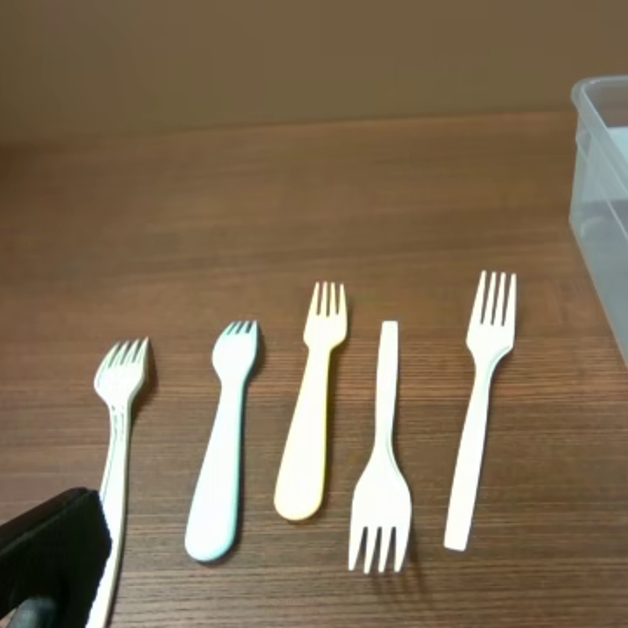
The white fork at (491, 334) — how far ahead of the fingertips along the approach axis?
22.7 cm
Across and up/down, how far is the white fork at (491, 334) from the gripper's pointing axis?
6.8 cm right, 8.6 cm down
